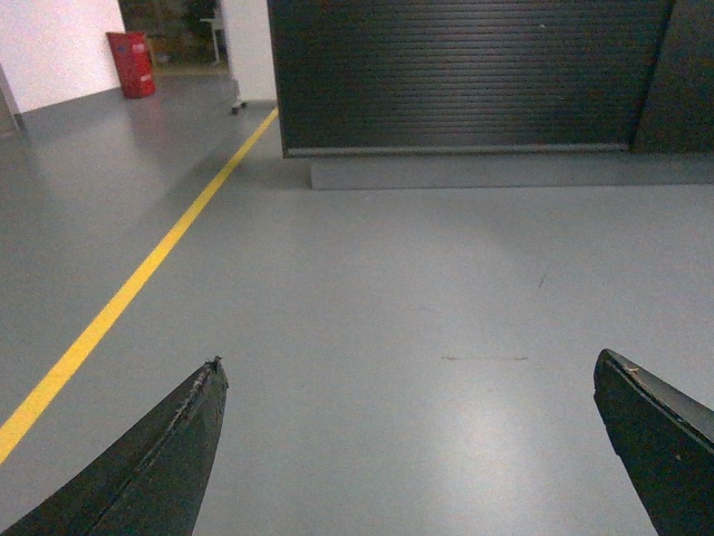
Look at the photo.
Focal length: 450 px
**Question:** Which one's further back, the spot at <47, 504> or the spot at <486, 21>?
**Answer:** The spot at <486, 21>.

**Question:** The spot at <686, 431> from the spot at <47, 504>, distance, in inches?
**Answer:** 3.9 inches.

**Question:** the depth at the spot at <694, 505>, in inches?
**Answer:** 2.9 inches.

